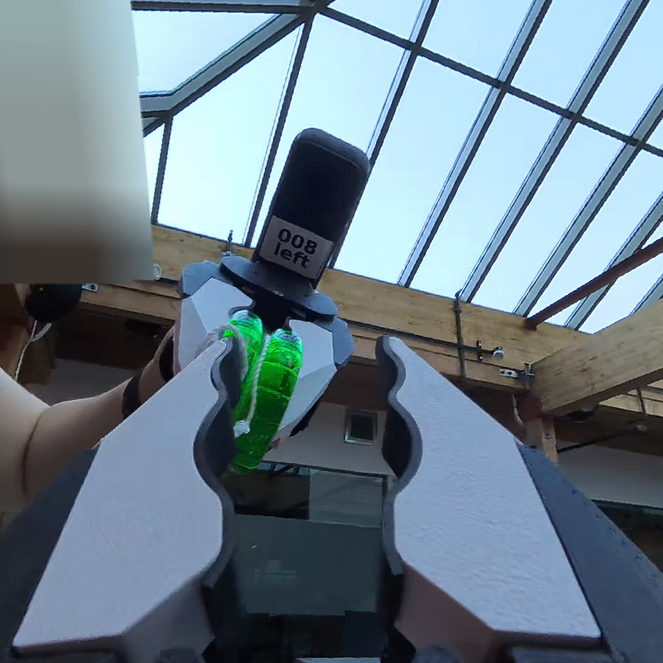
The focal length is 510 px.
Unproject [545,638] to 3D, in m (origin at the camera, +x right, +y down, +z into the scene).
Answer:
(0.026, 0.038, 0.060)

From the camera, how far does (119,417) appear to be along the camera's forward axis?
36.2 centimetres

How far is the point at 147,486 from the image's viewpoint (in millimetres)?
81

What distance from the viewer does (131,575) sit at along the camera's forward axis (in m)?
0.066

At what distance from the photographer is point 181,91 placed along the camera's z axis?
409.6 centimetres

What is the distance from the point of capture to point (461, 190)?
16.500 ft

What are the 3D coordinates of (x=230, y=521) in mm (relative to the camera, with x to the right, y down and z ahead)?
(-16, 30, 76)

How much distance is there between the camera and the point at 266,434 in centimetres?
16.3

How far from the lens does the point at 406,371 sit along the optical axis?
11.4 centimetres

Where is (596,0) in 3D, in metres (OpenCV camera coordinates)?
(2.079, -2.544, 4.353)

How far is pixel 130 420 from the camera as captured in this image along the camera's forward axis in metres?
0.097

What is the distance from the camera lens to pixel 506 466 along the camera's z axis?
0.286ft
